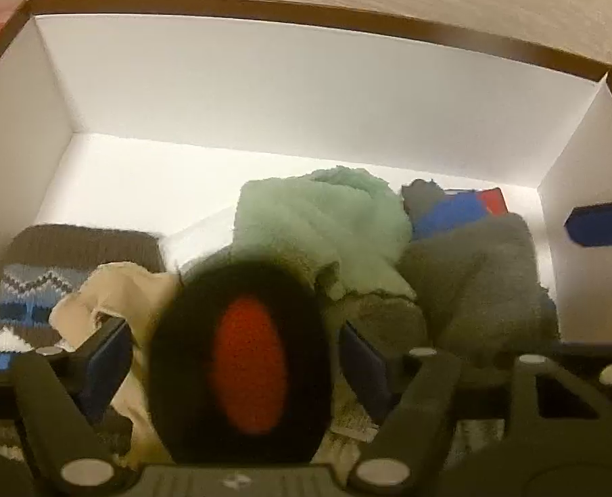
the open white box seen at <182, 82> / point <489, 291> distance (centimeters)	20.3
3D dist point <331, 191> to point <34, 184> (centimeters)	17.7
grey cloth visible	yes
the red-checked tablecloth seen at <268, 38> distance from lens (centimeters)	not visible
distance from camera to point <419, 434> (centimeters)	7.4
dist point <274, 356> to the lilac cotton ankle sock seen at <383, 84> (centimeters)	not found
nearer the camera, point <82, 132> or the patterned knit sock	patterned knit sock
